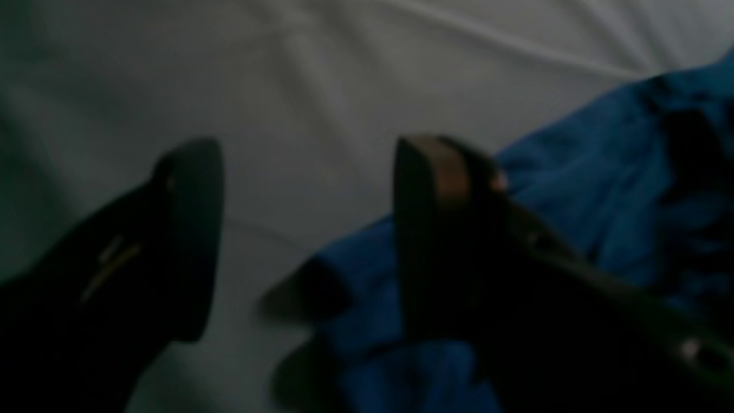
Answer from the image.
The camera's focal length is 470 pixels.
The shirt at (x=628, y=183) appears at a camera distance of 0.34 m.
In this image, the depth of the point at (x=154, y=21) is roughly 0.23 m.
Looking at the point at (x=623, y=80) and the point at (x=379, y=269), what sits nearer the lens is the point at (x=379, y=269).
The camera sees the point at (x=312, y=188) at a depth of 0.25 m.
